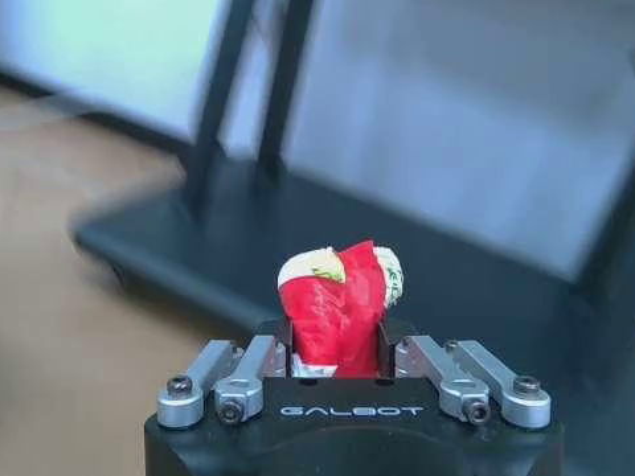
The distance between the lens and pixel (478, 259) is 78 centimetres.
The distance between the lens and pixel (475, 217) is 86 centimetres.
The distance between the lens and pixel (615, 467) is 47 centimetres.
